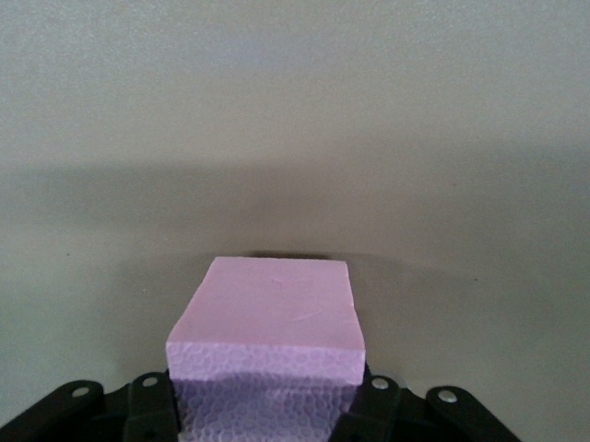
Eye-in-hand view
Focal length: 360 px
The estimated depth of the surface at (336, 293) from the camera is 13.4 cm.
The surface at (382, 41) appears at a camera distance of 14.4 cm.
Along the depth axis, the surface at (114, 339) lies beyond the surface at (407, 204) by 3.3 cm.
Along the camera's viewing axis, the surface at (462, 62) is 14.6 cm out.
In terms of distance to the camera, between the surface at (369, 312) and the surface at (333, 301) the larger belongs to the surface at (369, 312).
